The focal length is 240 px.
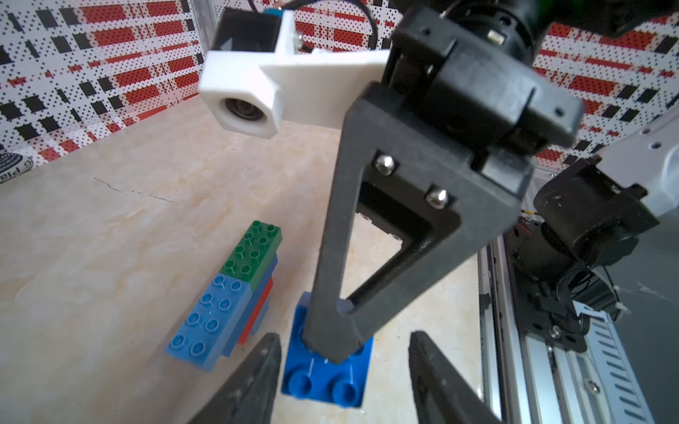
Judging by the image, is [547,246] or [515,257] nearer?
[547,246]

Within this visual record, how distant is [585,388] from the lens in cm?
24.7

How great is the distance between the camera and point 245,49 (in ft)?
0.341

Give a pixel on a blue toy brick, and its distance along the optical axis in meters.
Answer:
(228,301), 0.198 meters

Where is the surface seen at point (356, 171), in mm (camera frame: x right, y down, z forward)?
(5, -12, 79)

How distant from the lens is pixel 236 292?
204mm

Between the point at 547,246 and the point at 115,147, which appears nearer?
the point at 547,246

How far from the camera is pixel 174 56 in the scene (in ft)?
1.868

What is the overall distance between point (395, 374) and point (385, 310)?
209mm

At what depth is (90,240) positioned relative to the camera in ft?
1.020

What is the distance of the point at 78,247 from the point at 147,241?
0.254 feet

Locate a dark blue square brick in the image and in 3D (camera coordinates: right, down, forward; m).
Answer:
(326,374), at (-0.006, 0.060, 0.093)

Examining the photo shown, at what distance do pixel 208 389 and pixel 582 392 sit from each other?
37.2cm

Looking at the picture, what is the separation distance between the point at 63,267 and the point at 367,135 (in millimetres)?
408

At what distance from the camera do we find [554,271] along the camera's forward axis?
29.5 centimetres

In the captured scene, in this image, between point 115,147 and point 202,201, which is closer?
point 202,201

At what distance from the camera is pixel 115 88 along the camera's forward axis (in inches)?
19.26

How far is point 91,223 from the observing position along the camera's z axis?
32.9 cm

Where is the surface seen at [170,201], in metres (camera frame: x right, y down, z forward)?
(-0.268, -0.012, 0.369)
